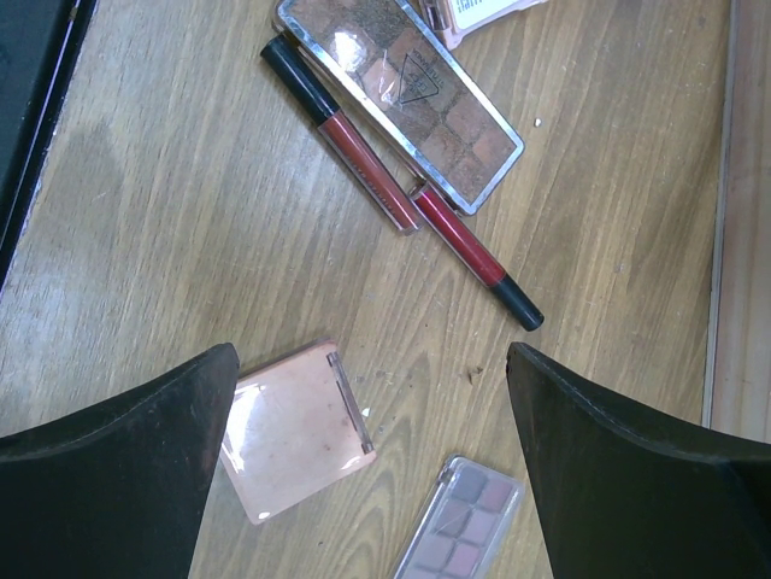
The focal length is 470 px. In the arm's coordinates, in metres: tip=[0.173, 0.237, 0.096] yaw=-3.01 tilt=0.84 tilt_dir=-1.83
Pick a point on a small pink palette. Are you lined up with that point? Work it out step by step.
Small pink palette: at (458, 531)
Spot straight below the gripper: (307, 315)
Gap right in the picture ≈ 0.081 m
Gap up in the picture ≈ -0.130 m
Picture right, in the arm's axes = (cos(yaw), sin(yaw)) = (cos(-3.01), sin(-3.01)) = (-0.991, -0.131)
Picture up, in the arm's axes = (-sin(yaw), cos(yaw)) = (0.131, -0.991)
Move = gap right × picture right + gap up × picture up = 0.081 × (-0.991, -0.131) + (-0.130) × (0.131, -0.991) = (-0.097, 0.118) m
Target = tip + move = (0.173, 0.237) + (-0.097, 0.118) = (0.076, 0.355) m
Distance to move = √((-0.097)² + 0.118²) = 0.153 m
Lined up (within 0.02 m)? 0.153 ≥ 0.02, so no
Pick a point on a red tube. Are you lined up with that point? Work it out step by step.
Red tube: at (343, 139)
Spot straight below the gripper: (307, 315)
Gap right in the picture ≈ 0.016 m
Gap up in the picture ≈ 0.081 m
Picture right, in the arm's axes = (cos(yaw), sin(yaw)) = (cos(-3.01), sin(-3.01)) = (-0.991, -0.131)
Picture up, in the arm's axes = (-sin(yaw), cos(yaw)) = (0.131, -0.991)
Move = gap right × picture right + gap up × picture up = 0.016 × (-0.991, -0.131) + 0.081 × (0.131, -0.991) = (-0.005, -0.082) m
Target = tip + move = (0.173, 0.237) + (-0.005, -0.082) = (0.168, 0.155) m
Distance to move = √((-0.005)² + (-0.082)²) = 0.082 m
Lined up (within 0.02 m)? 0.082 ≥ 0.02, so no
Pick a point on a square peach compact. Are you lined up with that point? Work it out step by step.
Square peach compact: at (295, 428)
Spot straight below the gripper: (307, 315)
Gap right in the picture ≈ -0.010 m
Gap up in the picture ≈ -0.051 m
Picture right, in the arm's axes = (cos(yaw), sin(yaw)) = (cos(-3.01), sin(-3.01)) = (-0.991, -0.131)
Picture up, in the arm's axes = (-sin(yaw), cos(yaw)) = (0.131, -0.991)
Move = gap right × picture right + gap up × picture up = -0.010 × (-0.991, -0.131) + (-0.051) × (0.131, -0.991) = (0.003, 0.052) m
Target = tip + move = (0.173, 0.237) + (0.003, 0.052) = (0.176, 0.289) m
Distance to move = √(0.003² + 0.052²) = 0.052 m
Lined up (within 0.02 m)? 0.052 ≥ 0.02, so no
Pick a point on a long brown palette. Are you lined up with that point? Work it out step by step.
Long brown palette: at (404, 103)
Spot straight below the gripper: (307, 315)
Gap right in the picture ≈ 0.046 m
Gap up in the picture ≈ 0.099 m
Picture right, in the arm's axes = (cos(yaw), sin(yaw)) = (cos(-3.01), sin(-3.01)) = (-0.991, -0.131)
Picture up, in the arm's axes = (-sin(yaw), cos(yaw)) = (0.131, -0.991)
Move = gap right × picture right + gap up × picture up = 0.046 × (-0.991, -0.131) + 0.099 × (0.131, -0.991) = (-0.033, -0.104) m
Target = tip + move = (0.173, 0.237) + (-0.033, -0.104) = (0.140, 0.133) m
Distance to move = √((-0.033)² + (-0.104)²) = 0.109 m
Lined up (within 0.02 m)? 0.109 ≥ 0.02, so no
